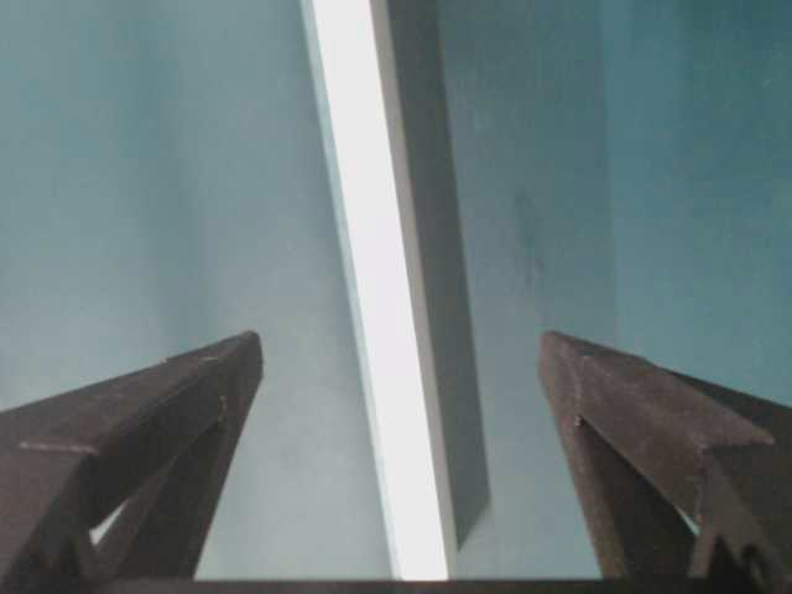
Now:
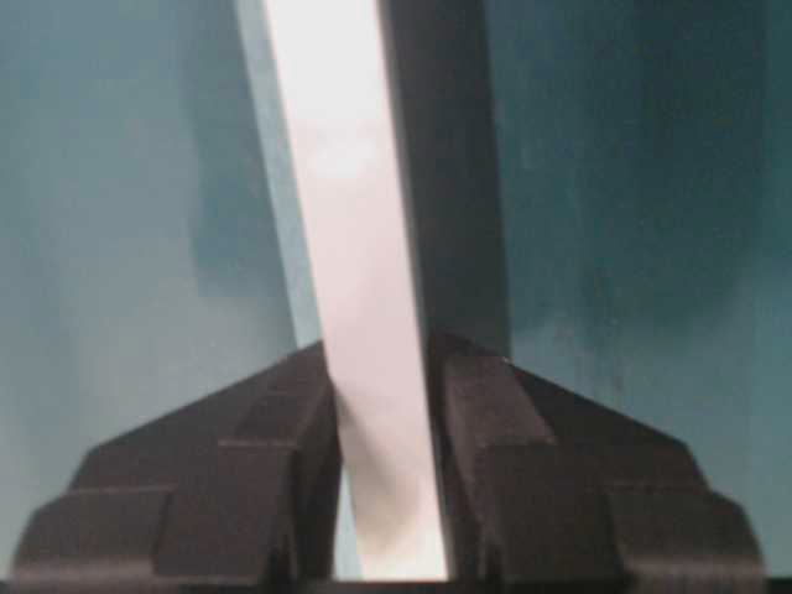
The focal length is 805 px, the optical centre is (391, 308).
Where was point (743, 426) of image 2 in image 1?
[622, 285]
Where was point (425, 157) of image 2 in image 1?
[415, 111]
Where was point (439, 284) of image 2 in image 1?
[426, 192]
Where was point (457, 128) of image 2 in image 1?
[434, 93]
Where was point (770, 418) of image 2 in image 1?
[638, 279]
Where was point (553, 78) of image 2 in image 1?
[491, 62]
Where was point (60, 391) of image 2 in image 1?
[184, 269]
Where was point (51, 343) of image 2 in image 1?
[181, 236]
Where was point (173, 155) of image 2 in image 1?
[263, 112]
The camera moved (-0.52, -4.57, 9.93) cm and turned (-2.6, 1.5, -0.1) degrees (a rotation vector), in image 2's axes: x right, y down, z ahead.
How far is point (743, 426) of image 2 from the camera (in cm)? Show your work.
Same point in image 1: (622, 285)
Lens distortion: small
Corrected for the turn = (622, 285) rotated by (2.6, -1.5, 0.1) degrees = (600, 249)
Parallax in y = 249 - 426 = -177 px
Pixels from centre = 249 - 308 = -59 px
Depth = (focal length · move down - pixels from centre · move ahead) / parallax = (805 · (-4.57) - (-59) · 9.93) / (-177) = (-3678.85 - (-585.87)) / (-177) = -3092.98 / (-177) = 17.5 cm
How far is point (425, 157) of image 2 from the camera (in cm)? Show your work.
Same point in image 1: (415, 111)
Lens distortion: small
Corrected for the turn = (415, 111) rotated by (2.6, -1.5, 0.1) degrees = (394, 72)
Parallax in y = 72 - 157 = -85 px
Pixels from centre = 72 - 308 = -236 px
Depth = (focal length · move down - pixels from centre · move ahead) / parallax = (805 · (-4.57) - (-236) · 9.93) / (-85) = (-3678.85 - (-2343.48)) / (-85) = -1335.37 / (-85) = 15.7 cm
